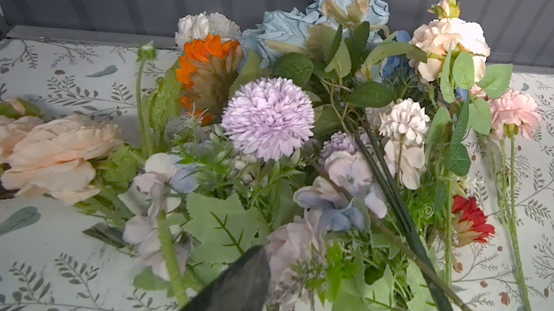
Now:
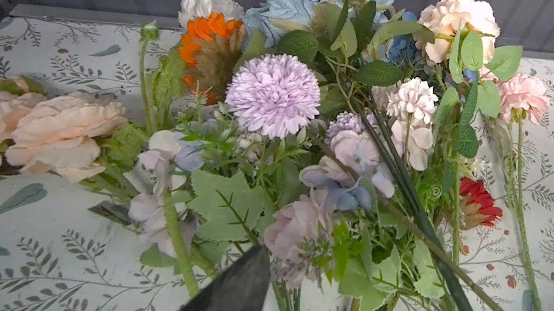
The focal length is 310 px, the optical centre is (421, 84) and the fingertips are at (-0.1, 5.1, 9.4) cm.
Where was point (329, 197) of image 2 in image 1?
[323, 218]
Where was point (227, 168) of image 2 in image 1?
[222, 190]
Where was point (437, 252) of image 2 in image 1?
[428, 273]
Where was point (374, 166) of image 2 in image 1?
[367, 187]
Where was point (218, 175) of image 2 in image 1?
[213, 197]
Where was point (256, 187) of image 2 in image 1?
[251, 208]
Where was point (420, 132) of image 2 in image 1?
[412, 152]
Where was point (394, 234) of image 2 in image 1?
[387, 254]
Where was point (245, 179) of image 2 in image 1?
[240, 201]
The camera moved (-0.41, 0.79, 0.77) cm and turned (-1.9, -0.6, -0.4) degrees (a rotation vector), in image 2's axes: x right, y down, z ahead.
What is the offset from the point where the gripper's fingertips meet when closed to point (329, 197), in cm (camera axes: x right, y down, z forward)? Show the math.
Same point in image 1: (323, 218)
Lens distortion: small
Without the rotation = (323, 218) rotated by (1.9, 0.6, 0.4) degrees = (327, 205)
Parallax in y = 205 - 197 = 8 px, too small to triangulate
Depth by eye: about 22.1 cm
Right of the camera: about -6.5 cm
Down from the camera: about 7.6 cm
Offset = (right, down, depth) - fingertips = (-6.5, 7.6, 22.1) - (-0.1, 5.1, 9.4) = (-6.4, 2.5, 12.7) cm
Would closing now pinch that exact spot? no
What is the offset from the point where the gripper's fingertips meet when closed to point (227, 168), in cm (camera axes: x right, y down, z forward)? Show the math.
Same point in image 1: (222, 190)
Lens distortion: small
Without the rotation = (222, 190) rotated by (1.9, 0.6, 0.4) degrees = (228, 177)
Parallax in y = 177 - 168 = 9 px, too small to triangulate
Depth by eye: about 24.0 cm
Right of the camera: about -15.0 cm
Down from the camera: about 6.1 cm
Offset = (right, down, depth) - fingertips = (-15.0, 6.1, 24.0) - (-0.1, 5.1, 9.4) = (-14.9, 1.0, 14.6) cm
Would closing now pinch that exact spot? no
